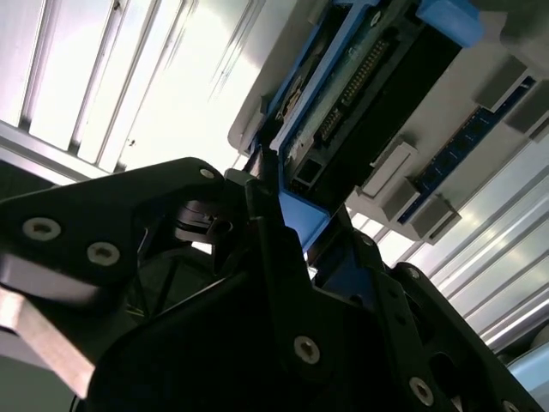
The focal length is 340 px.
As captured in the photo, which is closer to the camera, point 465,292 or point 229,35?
point 229,35

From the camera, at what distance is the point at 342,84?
117 mm

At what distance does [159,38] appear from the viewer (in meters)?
0.243

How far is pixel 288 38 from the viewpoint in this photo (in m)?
0.239

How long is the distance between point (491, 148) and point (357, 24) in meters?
0.211

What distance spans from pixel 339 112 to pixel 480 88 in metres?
0.195

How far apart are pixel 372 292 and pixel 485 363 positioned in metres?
0.034

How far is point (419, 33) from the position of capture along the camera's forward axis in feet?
0.321

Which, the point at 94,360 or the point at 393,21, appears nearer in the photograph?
the point at 94,360

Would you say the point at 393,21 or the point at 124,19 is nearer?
the point at 393,21

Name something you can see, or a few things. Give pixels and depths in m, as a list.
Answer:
- disk (369,77): 0.109 m

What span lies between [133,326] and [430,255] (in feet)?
1.102

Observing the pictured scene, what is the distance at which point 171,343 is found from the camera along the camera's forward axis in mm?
61

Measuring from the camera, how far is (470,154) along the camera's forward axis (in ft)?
0.908

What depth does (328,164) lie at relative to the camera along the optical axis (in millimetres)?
118

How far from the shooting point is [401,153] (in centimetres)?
26.8

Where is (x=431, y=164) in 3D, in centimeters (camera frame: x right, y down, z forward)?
(13.1, -3.3, 27.9)

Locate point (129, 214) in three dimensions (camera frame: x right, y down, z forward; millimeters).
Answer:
(-33, 2, 79)
